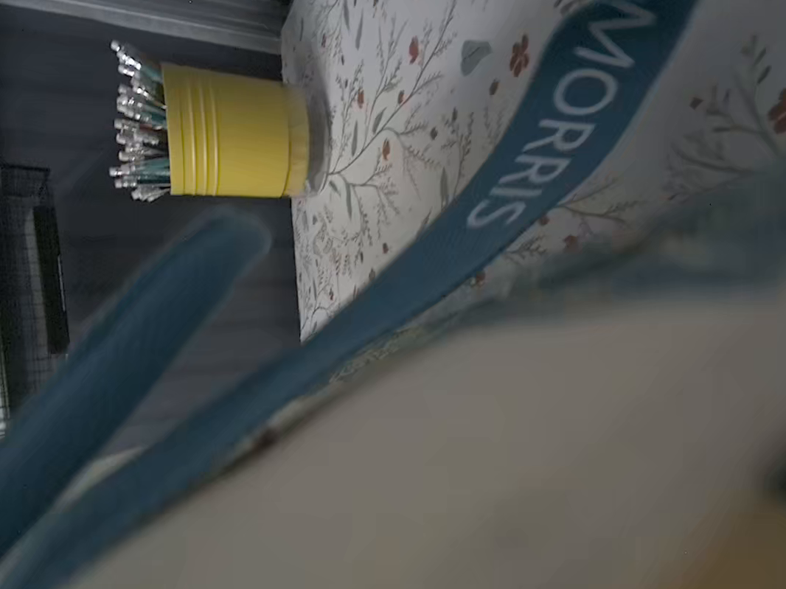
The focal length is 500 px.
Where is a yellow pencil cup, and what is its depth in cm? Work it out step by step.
Pixel: (237, 121)
Opposite edges: (167, 128), (310, 133)
Span in the image = √((310 − 167)² + (133 − 128)²) = 143 px
Actual span ≈ 13.0 cm
Distance from the camera = focal length × actual span ÷ span in the image = 500 × 13.0 ÷ 143 = 45.5 cm
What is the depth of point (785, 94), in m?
0.15
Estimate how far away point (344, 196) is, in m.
0.50
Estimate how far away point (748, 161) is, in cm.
16.1
